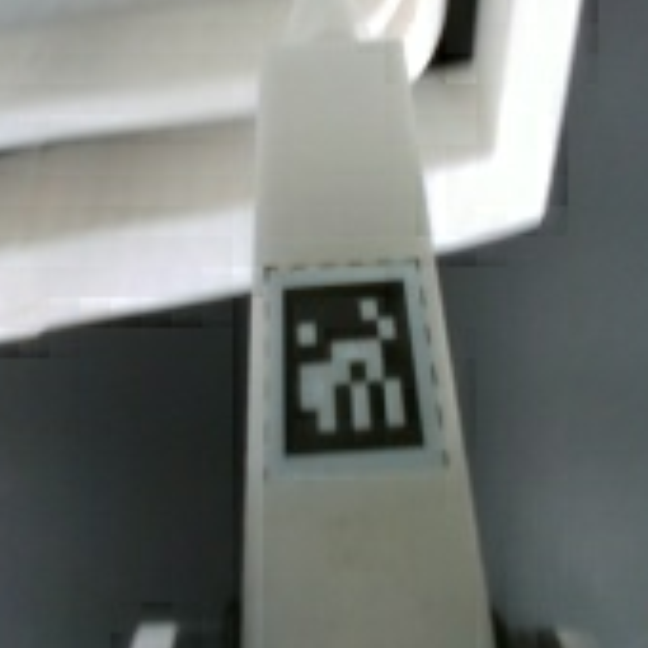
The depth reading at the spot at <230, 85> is 17.7 cm.
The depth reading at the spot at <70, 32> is 18.9 cm.
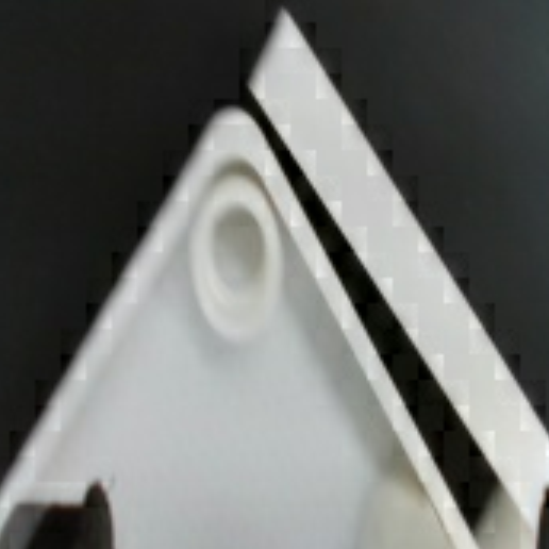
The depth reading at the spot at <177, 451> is 22.6 cm.
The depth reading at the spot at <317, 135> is 19.0 cm.
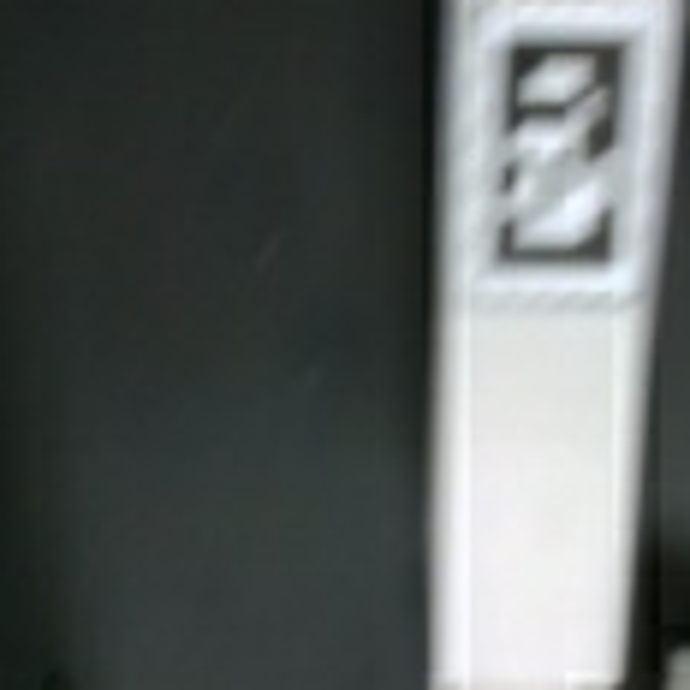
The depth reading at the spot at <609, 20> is 13.1 cm.
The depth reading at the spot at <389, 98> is 16.5 cm.
